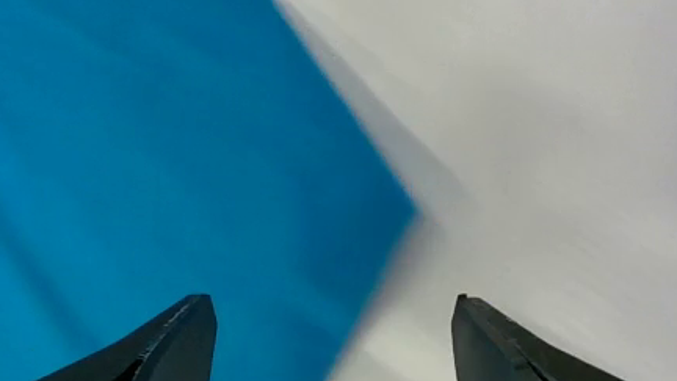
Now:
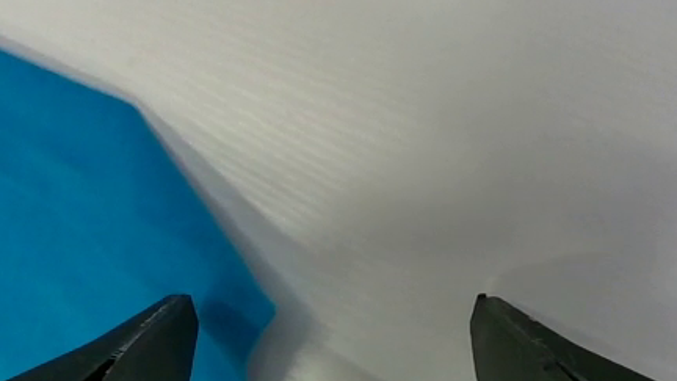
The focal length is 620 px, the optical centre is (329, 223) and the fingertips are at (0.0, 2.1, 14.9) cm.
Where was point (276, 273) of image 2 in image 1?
[412, 182]
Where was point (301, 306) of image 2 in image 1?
[433, 217]
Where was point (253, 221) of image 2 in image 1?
[394, 130]
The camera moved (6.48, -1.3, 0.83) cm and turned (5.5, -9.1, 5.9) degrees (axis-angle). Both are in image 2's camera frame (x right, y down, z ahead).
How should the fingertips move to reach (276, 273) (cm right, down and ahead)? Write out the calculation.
Same point in image 1: (412, 182)
Lens distortion: small
Without the rotation = (412, 182) rotated by (-5.5, 9.1, -5.9) degrees = (513, 227)
Shift in x = 513 - 276 = 237 px
Pixels from centre = 513 - 329 = 184 px
Depth = (focal length * move right - pixels from centre * move ahead) / shift = (620 * 6.48 - 184 * 0.83) / 237 = (4017.6 - 152.72) / 237 = 3864.88 / 237 = 16.3 cm
Right of the camera = (x - centre x) * depth / focal length = (276 - 329) * 16.3 / 620 = -1.4 cm
Down from the camera = (y - centre y) * depth / focal length = (273 - 223) * 16.3 / 620 = 1.3 cm
From the fingertips = (right, down, depth) - fingertips = (-1.4, 1.3, 16.3) - (0.0, 2.1, 14.9) = (-1.4, -0.8, 1.4) cm
Between the fingers? maybe
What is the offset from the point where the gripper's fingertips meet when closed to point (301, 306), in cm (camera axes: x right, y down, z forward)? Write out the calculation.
Same point in image 1: (433, 217)
Lens distortion: small
Without the rotation = (433, 217) rotated by (-5.5, 9.1, -5.9) degrees = (540, 261)
Shift in x = 540 - 301 = 239 px
Pixels from centre = 540 - 329 = 211 px
Depth = (focal length * move right - pixels from centre * move ahead) / shift = (620 * 6.48 - 211 * 0.83) / 239 = (4017.6 - 175.13) / 239 = 3842.47 / 239 = 16.1 cm
Right of the camera = (x - centre x) * depth / focal length = (301 - 329) * 16.1 / 620 = -0.7 cm
Down from the camera = (y - centre y) * depth / focal length = (306 - 223) * 16.1 / 620 = 2.2 cm
From the fingertips = (right, down, depth) - fingertips = (-0.7, 2.2, 16.1) - (0.0, 2.1, 14.9) = (-0.7, 0.1, 1.2) cm
Between the fingers? maybe
